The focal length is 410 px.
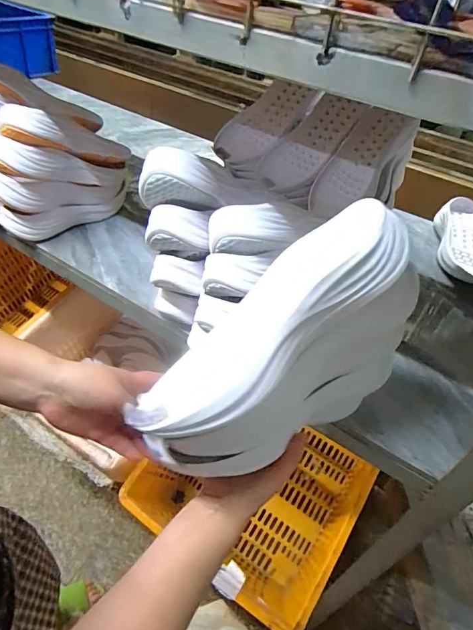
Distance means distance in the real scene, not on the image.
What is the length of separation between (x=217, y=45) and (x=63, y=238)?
49.6 cm

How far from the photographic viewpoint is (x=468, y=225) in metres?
0.889

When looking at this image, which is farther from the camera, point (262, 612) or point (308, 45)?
point (262, 612)

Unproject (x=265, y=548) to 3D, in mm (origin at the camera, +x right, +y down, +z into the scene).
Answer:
(84, 682, 1191)

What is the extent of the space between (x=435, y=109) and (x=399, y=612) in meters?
1.236

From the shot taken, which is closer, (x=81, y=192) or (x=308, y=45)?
(x=308, y=45)

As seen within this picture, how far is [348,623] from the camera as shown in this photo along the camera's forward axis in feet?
3.790

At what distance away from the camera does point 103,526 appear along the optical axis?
124.7 centimetres

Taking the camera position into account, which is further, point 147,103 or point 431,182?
point 147,103

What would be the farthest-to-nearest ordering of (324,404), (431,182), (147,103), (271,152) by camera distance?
1. (147,103)
2. (431,182)
3. (271,152)
4. (324,404)

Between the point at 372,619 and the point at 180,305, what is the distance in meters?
1.143

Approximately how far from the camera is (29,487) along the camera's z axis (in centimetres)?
131.3

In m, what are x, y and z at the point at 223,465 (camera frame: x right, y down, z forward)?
(-0.012, 0.140, 0.377)

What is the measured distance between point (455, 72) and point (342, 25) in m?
0.085

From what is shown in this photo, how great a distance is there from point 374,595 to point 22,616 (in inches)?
37.66

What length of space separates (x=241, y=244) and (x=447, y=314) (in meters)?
0.500

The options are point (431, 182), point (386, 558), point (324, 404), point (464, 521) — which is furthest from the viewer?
point (431, 182)

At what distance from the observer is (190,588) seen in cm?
34.3

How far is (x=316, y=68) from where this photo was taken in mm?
310

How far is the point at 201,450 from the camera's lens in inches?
14.58

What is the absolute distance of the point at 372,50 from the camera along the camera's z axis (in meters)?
0.290

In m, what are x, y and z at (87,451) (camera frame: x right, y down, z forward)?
(-0.333, 0.302, 0.892)

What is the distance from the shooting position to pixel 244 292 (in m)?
0.465
